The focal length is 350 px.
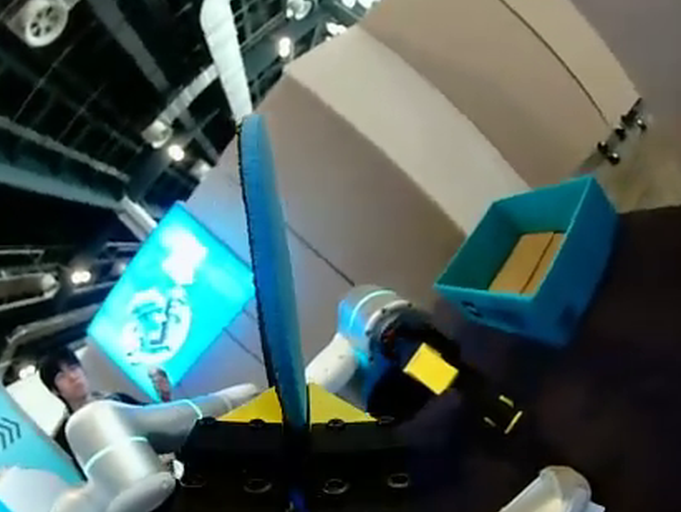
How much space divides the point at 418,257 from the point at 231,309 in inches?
42.23

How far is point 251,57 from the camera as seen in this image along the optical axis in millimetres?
6194

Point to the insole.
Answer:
[274, 264]

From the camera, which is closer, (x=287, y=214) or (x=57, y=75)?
(x=287, y=214)

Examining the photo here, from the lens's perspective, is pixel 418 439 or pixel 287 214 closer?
pixel 418 439

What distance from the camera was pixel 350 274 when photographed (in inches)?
82.60

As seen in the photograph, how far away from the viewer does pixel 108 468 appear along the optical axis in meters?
0.34

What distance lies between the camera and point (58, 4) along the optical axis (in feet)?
8.55

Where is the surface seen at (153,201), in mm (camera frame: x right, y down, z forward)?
(-4244, -1271, 7087)

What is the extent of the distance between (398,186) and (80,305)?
731.9 centimetres

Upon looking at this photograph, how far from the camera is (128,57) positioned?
4.39 metres

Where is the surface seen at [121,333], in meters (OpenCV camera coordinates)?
(-1.251, 0.458, 1.695)

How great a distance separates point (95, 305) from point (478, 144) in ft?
25.37

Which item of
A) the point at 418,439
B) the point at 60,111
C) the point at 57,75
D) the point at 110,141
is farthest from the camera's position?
the point at 110,141

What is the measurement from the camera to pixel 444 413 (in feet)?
2.19

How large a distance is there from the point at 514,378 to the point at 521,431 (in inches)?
4.91

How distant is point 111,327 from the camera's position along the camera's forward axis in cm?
168.4

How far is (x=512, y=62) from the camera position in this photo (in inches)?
70.53
